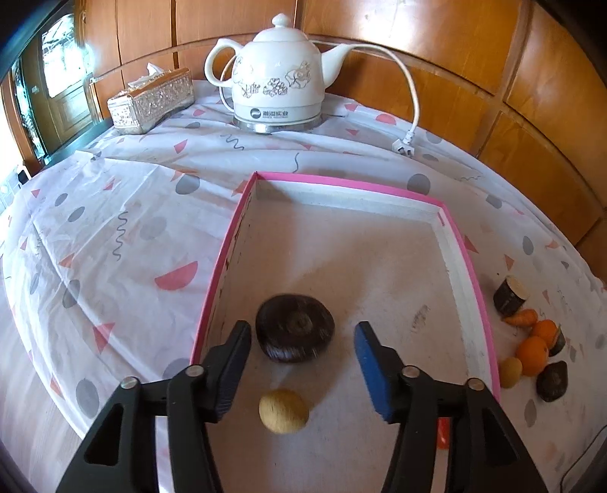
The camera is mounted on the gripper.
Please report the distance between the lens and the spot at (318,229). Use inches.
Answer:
7.7
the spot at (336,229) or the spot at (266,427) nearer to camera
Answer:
spot at (266,427)
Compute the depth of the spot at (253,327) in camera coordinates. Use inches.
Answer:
5.7
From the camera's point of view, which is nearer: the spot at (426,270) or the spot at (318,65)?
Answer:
spot at (426,270)
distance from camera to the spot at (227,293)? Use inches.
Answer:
6.0
